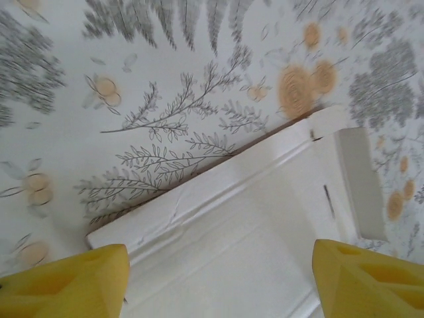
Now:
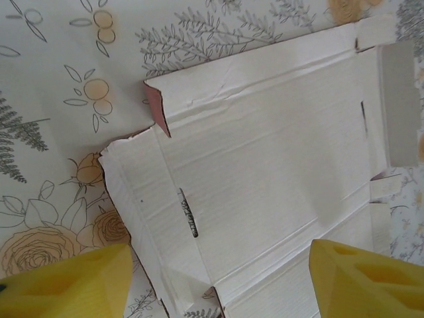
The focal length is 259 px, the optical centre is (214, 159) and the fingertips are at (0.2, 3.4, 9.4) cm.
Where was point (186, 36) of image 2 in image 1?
[131, 173]
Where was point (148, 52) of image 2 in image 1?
[90, 200]
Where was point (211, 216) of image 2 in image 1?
out of view
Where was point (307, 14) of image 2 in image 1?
[259, 118]
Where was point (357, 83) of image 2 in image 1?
[317, 169]
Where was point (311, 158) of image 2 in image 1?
[277, 255]
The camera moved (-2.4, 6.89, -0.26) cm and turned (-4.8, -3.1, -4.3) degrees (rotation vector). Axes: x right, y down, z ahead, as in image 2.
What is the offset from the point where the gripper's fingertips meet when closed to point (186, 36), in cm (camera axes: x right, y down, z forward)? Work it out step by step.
Match in image 1: (131, 173)
Lens distortion: small
With the camera's turn undone = (131, 173) rotated by (4.8, 3.1, 4.3) degrees = (146, 146)
Disparity in y = 146 - 36 = 110 px
Pixels from centre = 146 - 159 = -13 px
Depth = (focal length * move down - pixels from centre * move ahead) / disparity = (259 * 6.89 - (-13) * (-0.26)) / 110 = (1784.51 - 3.38) / 110 = 1781.13 / 110 = 16.2 cm
Right of the camera = (x - centre x) * depth / focal length = (186 - 214) * 16.2 / 259 = -1.8 cm
Down from the camera = (y - centre y) * depth / focal length = (36 - 159) * 16.2 / 259 = -7.7 cm
Offset = (right, down, depth) - fingertips = (-1.8, -7.7, 16.2) - (0.2, 3.4, 9.4) = (-2.0, -11.1, 6.8) cm
Between the fingers? no
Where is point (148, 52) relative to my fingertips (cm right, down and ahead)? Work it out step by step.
Match in image 1: (90, 200)
Lens distortion: small
With the camera's turn undone = (90, 200) rotated by (4.8, 3.1, 4.3) degrees = (106, 169)
Disparity in y = 169 - 52 = 117 px
Pixels from centre = 169 - 159 = 10 px
Depth = (focal length * move down - pixels from centre * move ahead) / disparity = (259 * 6.89 - 10 * (-0.26)) / 117 = (1784.51 - (-2.6)) / 117 = 1787.11 / 117 = 15.3 cm
Right of the camera = (x - centre x) * depth / focal length = (148 - 214) * 15.3 / 259 = -3.9 cm
Down from the camera = (y - centre y) * depth / focal length = (52 - 159) * 15.3 / 259 = -6.3 cm
Offset = (right, down, depth) - fingertips = (-3.9, -6.3, 15.3) - (0.2, 3.4, 9.4) = (-4.1, -9.7, 5.9) cm
Between the fingers? no
